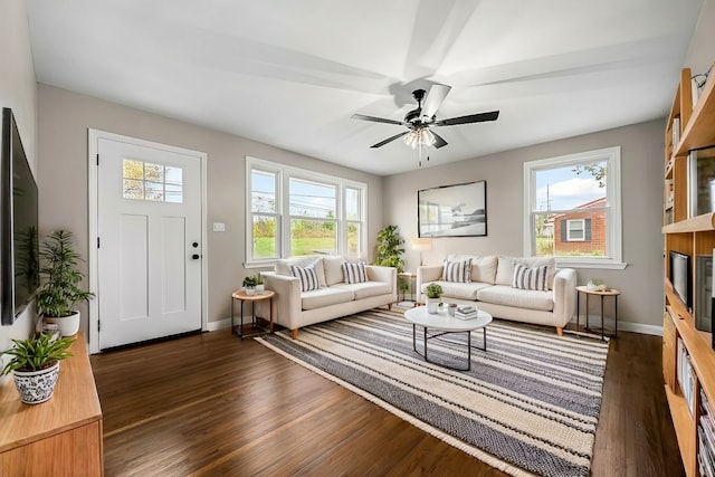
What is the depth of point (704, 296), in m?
1.35
